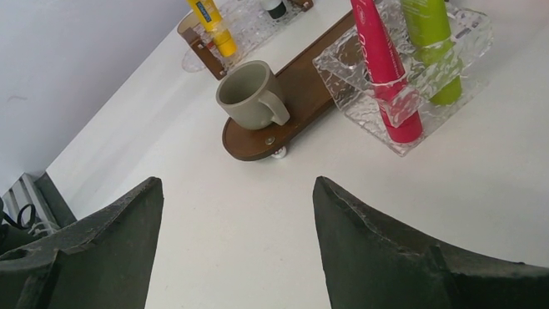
**How far from the brown wooden tray at <250, 145> is the pink-red toothpaste at <383, 63>?**
17.5 cm.

**Check which of the pink-red toothpaste at <383, 63> and the grey mug at <243, 81> is farther from the camera.**
The grey mug.

**Planning a pinch grasp: is the grey mug at <243, 81> narrower than the 4 cm finger gap? Yes or no?**
No.

**From where this photo was taken, how far away is the brown wooden tray at <250, 145>?**
39.6 cm.

